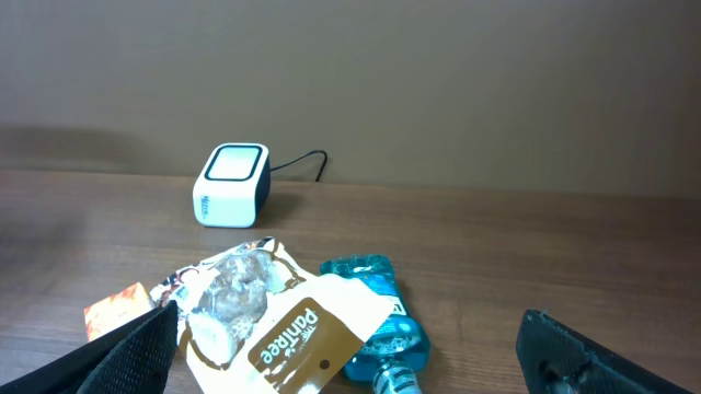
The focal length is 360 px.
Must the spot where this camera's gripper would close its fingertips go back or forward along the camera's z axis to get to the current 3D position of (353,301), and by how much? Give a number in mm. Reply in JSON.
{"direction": "forward", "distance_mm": 212}

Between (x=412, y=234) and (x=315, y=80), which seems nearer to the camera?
(x=412, y=234)

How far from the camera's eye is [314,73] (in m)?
0.560

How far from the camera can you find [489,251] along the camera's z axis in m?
0.447

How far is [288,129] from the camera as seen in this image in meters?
0.607

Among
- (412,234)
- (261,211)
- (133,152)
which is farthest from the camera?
(133,152)

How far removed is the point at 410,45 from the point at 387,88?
70 millimetres

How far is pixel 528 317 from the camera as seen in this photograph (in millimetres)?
91

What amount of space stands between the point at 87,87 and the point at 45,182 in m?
0.194

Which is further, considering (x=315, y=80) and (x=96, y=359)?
(x=315, y=80)

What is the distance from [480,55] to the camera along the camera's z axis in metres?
0.517

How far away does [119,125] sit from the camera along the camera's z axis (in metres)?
0.643

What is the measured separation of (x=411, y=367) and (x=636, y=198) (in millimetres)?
536

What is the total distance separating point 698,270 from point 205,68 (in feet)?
2.376

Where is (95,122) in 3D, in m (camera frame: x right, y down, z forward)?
(-0.461, -0.135, 0.646)

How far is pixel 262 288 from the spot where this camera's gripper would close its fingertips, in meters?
0.265

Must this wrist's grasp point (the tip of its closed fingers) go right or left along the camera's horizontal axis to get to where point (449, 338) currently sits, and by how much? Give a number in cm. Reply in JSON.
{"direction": "right", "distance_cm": 9.3}

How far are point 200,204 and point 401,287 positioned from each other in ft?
0.961

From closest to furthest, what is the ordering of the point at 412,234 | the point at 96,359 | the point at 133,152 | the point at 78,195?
1. the point at 96,359
2. the point at 412,234
3. the point at 78,195
4. the point at 133,152

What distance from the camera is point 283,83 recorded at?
0.573 meters

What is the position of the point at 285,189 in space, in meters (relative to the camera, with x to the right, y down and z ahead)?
(-0.106, -0.010, 0.611)

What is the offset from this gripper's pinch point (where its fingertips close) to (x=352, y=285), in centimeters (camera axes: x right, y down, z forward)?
(0.5, 4.7, 22.9)

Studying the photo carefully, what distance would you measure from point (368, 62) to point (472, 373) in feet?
1.433

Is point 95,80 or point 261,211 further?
point 95,80

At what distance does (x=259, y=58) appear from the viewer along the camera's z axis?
0.560 meters

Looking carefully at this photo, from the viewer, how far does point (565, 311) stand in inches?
13.90

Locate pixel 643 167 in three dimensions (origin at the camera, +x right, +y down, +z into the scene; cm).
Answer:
(47.2, -4.4, 56.1)
